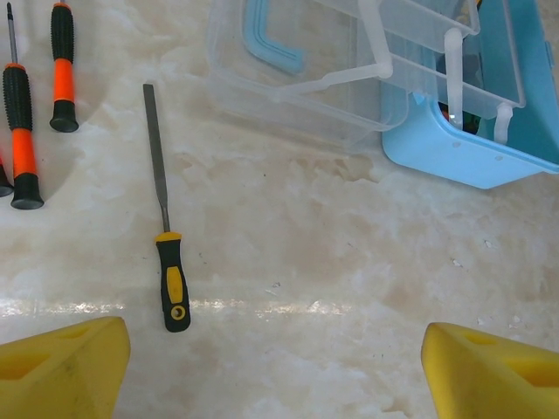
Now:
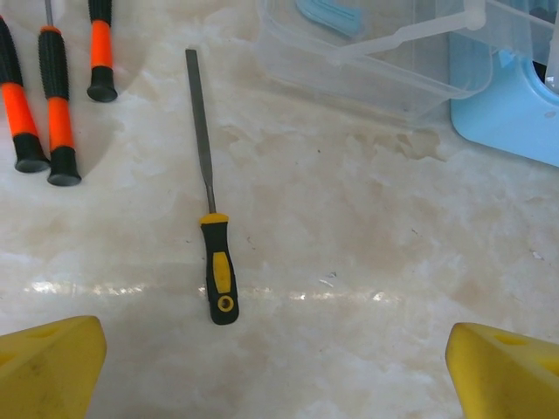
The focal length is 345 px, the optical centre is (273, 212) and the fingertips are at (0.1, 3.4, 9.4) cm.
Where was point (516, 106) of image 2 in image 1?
[429, 137]
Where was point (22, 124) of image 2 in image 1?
out of view
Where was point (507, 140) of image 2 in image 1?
[428, 165]
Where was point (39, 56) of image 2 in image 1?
[4, 90]
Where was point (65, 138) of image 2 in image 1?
[29, 165]
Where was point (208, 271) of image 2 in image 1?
[162, 284]
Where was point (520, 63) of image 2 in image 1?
[428, 103]
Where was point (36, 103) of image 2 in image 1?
[2, 134]
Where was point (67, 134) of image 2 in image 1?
[30, 162]
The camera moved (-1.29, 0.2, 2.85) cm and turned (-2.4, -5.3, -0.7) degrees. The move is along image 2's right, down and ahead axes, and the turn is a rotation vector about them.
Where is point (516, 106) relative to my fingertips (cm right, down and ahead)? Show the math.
In image 1: (429, 137)
Lens distortion: small
With the camera's turn undone = (429, 137) rotated by (2.4, 5.3, 0.7) degrees = (472, 120)
Parallax in x = 472 - 516 = -44 px
Pixels from centre = 472 - 273 = 199 px
Depth = (focal length * move right - pixels from centre * move ahead) / parallax = (345 * (-1.29) - 199 * 2.85) / (-44) = (-445.05 - 567.15) / (-44) = -1012.2 / (-44) = 23.0 cm
Right of the camera ≈ 16.5 cm
Down from the camera ≈ -7.2 cm
Offset = (right, down, depth) - fingertips = (16.5, -7.2, 23.0) - (0.1, 3.4, 9.4) = (16.4, -10.6, 13.6) cm
Would the fingertips close on that exact spot? no
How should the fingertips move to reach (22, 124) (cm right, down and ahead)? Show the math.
In image 1: out of view, so can't triangulate
Depth ≈ 17.8 cm
Right of the camera ≈ -13.2 cm
Down from the camera ≈ -4.6 cm
Offset = (right, down, depth) - fingertips = (-13.2, -4.6, 17.8) - (0.1, 3.4, 9.4) = (-13.3, -8.0, 8.4) cm
Would the fingertips close on that exact spot? no
